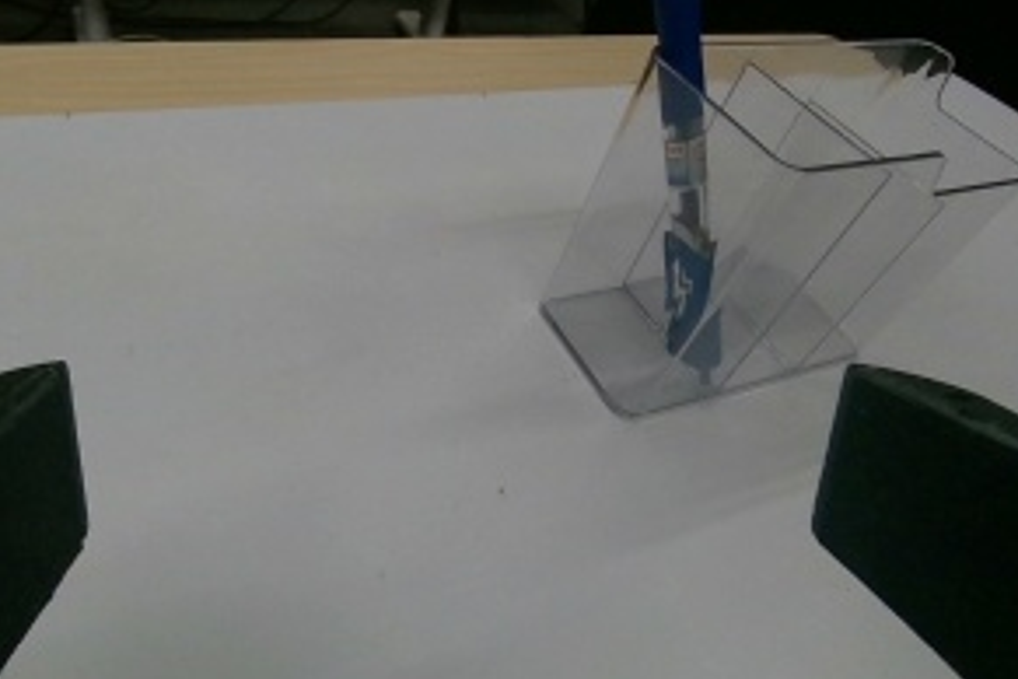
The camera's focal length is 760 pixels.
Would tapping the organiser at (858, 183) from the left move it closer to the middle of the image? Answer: No
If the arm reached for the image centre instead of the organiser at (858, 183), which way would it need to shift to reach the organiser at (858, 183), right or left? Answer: Right
